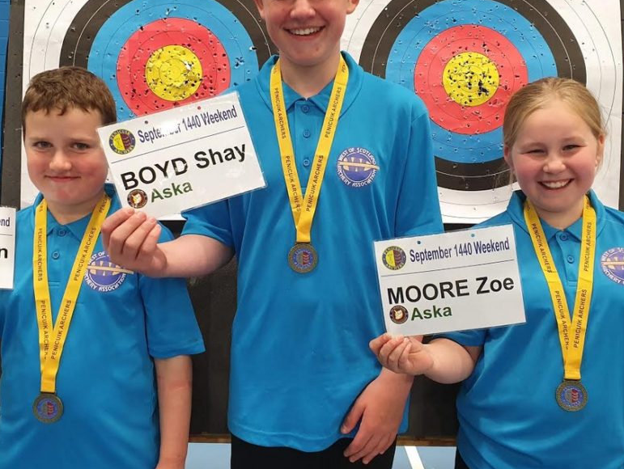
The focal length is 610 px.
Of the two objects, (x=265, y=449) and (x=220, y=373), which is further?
(x=220, y=373)

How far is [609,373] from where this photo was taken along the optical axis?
3.97 ft

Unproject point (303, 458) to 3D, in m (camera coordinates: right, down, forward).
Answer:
(-0.02, 0.44, 1.22)

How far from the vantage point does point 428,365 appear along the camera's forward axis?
1.12 meters

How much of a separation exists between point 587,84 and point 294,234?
3.73ft

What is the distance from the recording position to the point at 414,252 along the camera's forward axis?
1071 millimetres

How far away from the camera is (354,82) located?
1.24 meters

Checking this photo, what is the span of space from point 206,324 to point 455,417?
0.72 meters

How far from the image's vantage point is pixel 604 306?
3.96 feet

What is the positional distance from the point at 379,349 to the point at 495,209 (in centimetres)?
91

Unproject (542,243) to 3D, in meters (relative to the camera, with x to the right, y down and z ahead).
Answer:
(0.47, 0.02, 1.26)

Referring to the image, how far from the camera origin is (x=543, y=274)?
1235mm

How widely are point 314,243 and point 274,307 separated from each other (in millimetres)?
148

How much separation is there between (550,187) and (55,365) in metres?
1.04

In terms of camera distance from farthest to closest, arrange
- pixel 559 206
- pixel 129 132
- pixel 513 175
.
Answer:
pixel 513 175
pixel 559 206
pixel 129 132

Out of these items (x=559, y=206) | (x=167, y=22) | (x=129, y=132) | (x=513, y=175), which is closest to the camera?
(x=129, y=132)

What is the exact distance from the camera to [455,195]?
71.8 inches

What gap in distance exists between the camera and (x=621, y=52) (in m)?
1.81

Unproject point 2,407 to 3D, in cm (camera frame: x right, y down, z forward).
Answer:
(-63, 35, 123)

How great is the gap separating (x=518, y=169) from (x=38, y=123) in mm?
968

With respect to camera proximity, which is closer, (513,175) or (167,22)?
(513,175)

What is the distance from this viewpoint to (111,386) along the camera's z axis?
119cm
